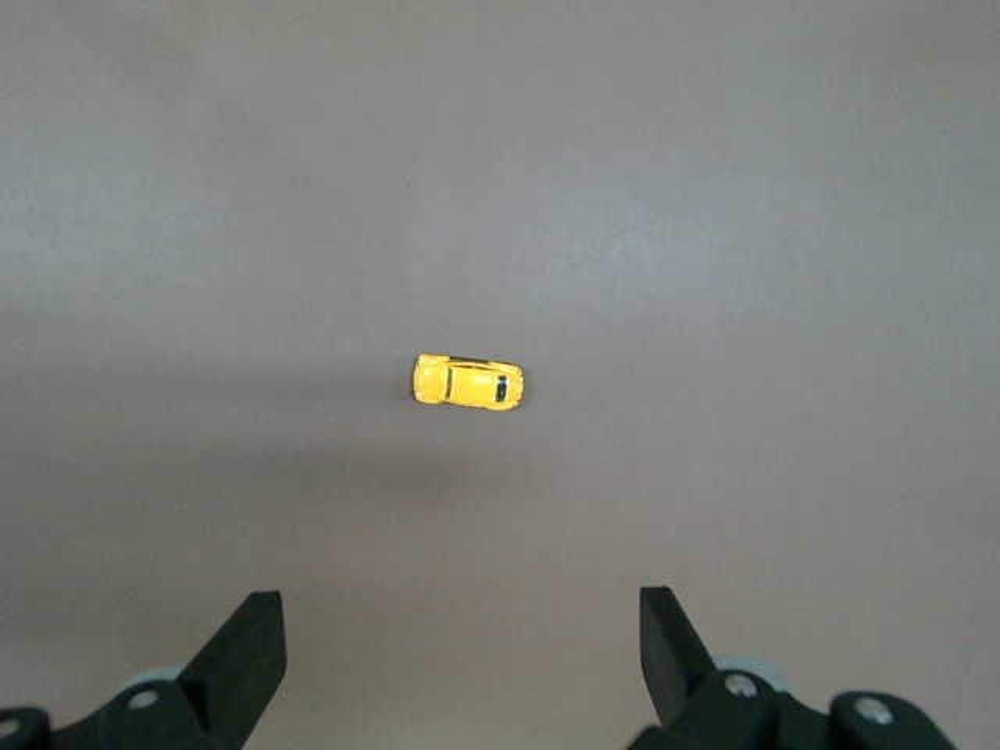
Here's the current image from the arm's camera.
required jaw opening for the car at <480, 383>: 5 cm
the car at <480, 383> camera distance: 56 cm
length estimate for the car at <480, 383>: 10 cm
